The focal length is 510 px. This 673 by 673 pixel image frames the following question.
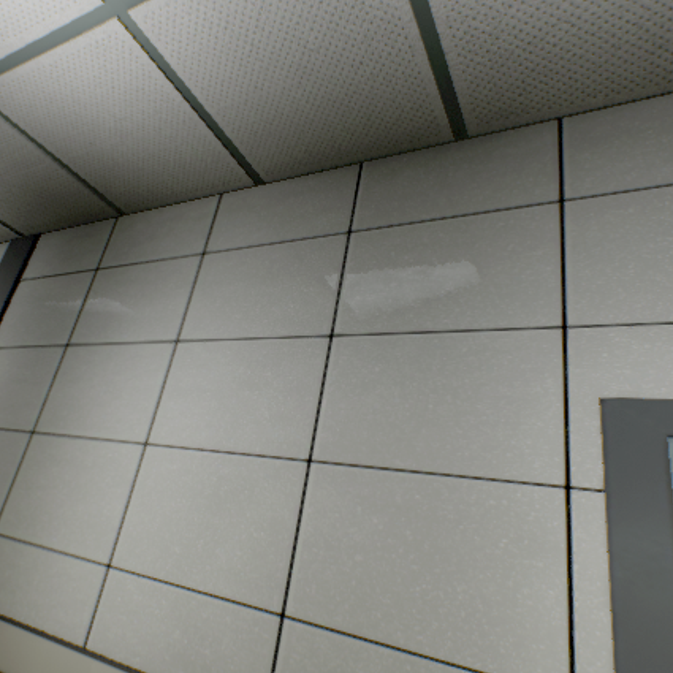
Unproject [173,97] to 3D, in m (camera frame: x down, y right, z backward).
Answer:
(-1.02, -0.70, -2.09)

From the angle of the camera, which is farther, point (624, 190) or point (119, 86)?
point (119, 86)

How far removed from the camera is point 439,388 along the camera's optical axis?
5.63ft

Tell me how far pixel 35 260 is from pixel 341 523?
111 inches

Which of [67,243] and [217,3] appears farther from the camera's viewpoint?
[67,243]

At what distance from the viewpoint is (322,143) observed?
7.29 feet

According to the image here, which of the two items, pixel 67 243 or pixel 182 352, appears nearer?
pixel 182 352

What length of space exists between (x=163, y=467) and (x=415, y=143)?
1.72 meters

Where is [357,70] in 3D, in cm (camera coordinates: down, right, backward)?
(-99, 7, -186)

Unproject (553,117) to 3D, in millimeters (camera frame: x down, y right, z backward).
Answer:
(-827, 810, -1951)

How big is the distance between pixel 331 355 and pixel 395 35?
1141mm

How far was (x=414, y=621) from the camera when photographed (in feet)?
4.79

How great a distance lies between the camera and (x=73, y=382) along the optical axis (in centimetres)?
255

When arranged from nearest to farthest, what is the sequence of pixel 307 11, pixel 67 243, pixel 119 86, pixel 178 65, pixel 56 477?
pixel 307 11, pixel 178 65, pixel 119 86, pixel 56 477, pixel 67 243

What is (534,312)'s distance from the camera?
1691mm

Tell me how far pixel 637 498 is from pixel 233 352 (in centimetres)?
150

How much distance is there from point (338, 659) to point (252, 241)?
1.72m

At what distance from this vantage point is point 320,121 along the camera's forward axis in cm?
211

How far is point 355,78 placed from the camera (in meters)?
1.90

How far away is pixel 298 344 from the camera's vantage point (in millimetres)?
2038

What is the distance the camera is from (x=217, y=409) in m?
2.07

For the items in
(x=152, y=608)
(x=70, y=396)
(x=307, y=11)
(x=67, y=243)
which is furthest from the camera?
(x=67, y=243)

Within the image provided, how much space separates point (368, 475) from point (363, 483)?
3 cm
